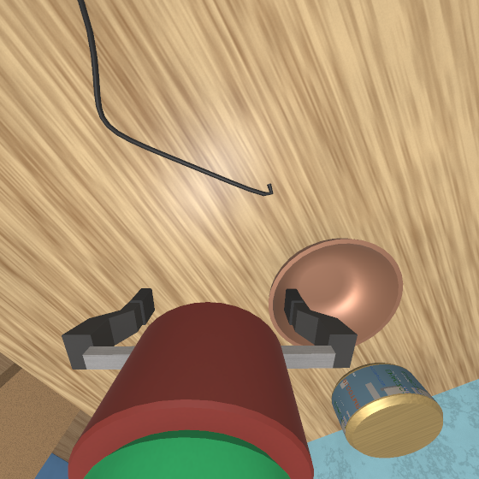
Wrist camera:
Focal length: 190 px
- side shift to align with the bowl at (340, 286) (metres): right 0.096
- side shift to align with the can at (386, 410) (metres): right 0.135
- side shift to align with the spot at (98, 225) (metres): left 0.086
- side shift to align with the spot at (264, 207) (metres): right 0.033
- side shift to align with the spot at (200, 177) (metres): left 0.011
